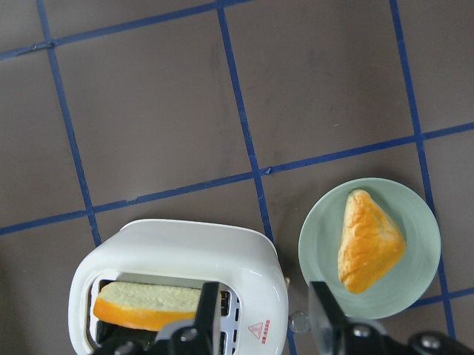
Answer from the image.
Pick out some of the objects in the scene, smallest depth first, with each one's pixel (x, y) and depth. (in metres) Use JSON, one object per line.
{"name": "bread slice", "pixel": [151, 308], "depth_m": 0.280}
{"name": "white toaster", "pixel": [254, 317], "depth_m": 0.341}
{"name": "bread slice", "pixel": [372, 243], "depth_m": 0.454}
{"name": "light green plate", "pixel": [319, 239], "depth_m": 0.497}

